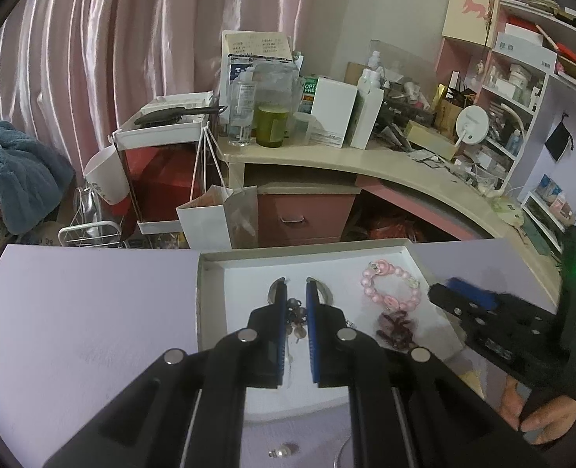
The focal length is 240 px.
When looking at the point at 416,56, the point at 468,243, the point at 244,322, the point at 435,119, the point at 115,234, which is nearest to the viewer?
the point at 244,322

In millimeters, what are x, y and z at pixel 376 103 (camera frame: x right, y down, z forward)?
(246, -367, 571)

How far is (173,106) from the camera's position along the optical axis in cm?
52.6

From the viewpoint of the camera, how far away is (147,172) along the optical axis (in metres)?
0.503

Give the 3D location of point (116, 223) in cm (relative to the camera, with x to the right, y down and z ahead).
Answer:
(-47.8, -2.7, 54.2)

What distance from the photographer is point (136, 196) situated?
505mm

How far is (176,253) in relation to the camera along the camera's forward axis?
29.1 cm

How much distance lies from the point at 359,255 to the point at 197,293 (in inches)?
8.55

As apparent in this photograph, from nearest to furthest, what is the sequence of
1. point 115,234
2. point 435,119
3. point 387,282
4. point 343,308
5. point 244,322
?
point 244,322, point 343,308, point 387,282, point 115,234, point 435,119

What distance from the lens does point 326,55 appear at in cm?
71.9

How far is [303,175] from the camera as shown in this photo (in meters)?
0.672

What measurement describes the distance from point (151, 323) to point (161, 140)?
369 mm

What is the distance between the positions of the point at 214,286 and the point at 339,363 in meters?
0.222

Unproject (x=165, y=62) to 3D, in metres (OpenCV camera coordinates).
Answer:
(-0.403, -0.550, 0.551)

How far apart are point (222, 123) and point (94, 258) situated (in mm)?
446

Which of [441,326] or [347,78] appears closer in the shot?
[441,326]

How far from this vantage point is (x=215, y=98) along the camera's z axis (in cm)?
63.9

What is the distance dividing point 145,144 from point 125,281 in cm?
31.2

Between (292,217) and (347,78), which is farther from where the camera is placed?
(347,78)

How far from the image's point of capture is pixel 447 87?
786 mm

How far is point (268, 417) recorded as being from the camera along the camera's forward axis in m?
0.170

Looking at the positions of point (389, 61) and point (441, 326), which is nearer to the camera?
point (441, 326)

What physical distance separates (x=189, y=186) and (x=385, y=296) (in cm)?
47.0
